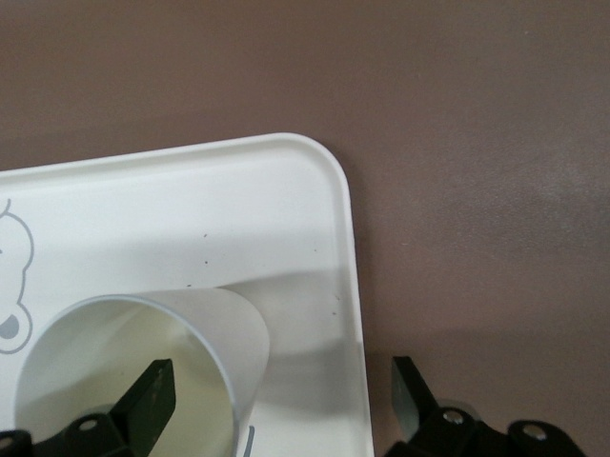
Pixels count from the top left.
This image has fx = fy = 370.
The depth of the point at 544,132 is 176 millimeters.
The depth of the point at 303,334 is 189 millimeters.
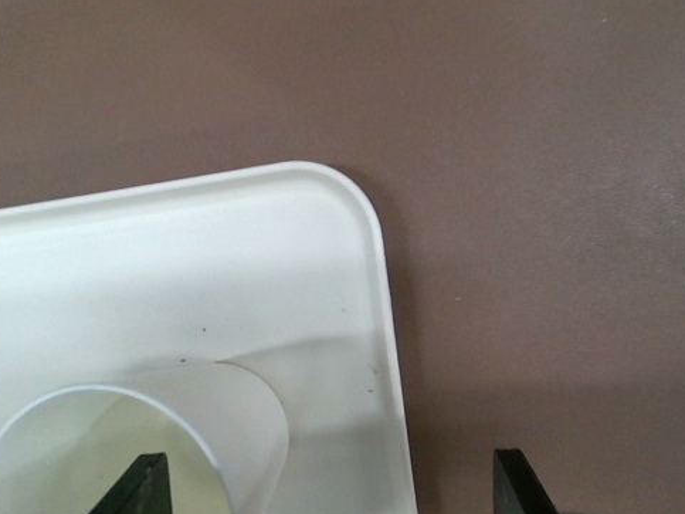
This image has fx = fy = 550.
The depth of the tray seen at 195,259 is 229 millimeters.
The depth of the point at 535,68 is 206 millimeters.
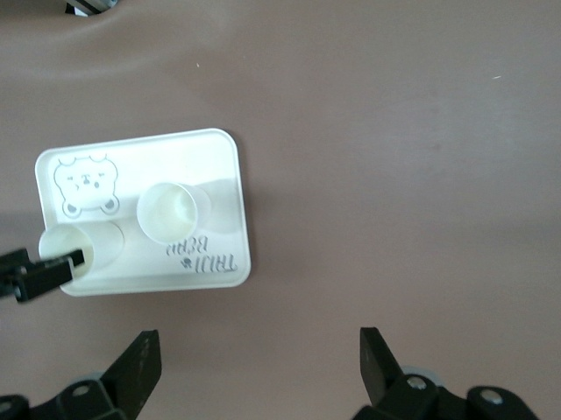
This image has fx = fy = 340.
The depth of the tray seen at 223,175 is 471 millimeters.
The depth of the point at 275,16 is 438 millimeters.
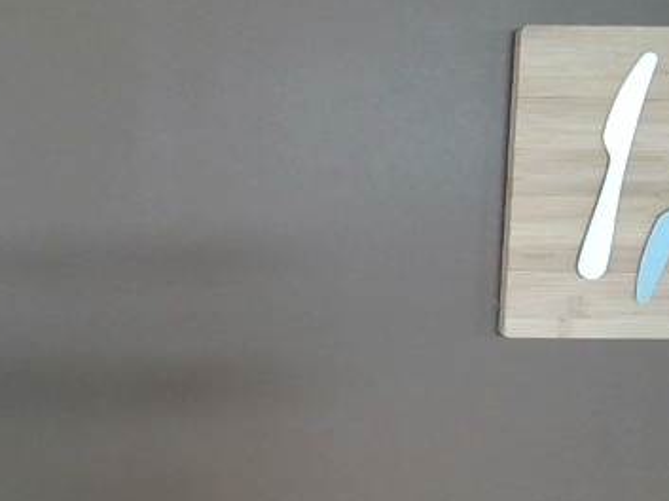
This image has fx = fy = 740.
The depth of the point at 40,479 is 596 millimeters.
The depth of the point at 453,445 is 610 millimeters.
